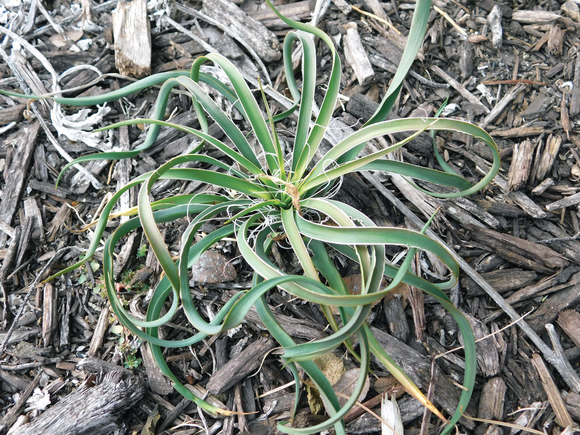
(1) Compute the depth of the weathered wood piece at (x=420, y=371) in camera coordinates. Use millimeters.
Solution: 318
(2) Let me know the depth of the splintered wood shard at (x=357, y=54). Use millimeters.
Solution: 398
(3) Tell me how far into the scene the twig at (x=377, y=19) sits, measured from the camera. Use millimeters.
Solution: 411
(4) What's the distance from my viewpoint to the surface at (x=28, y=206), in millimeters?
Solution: 384
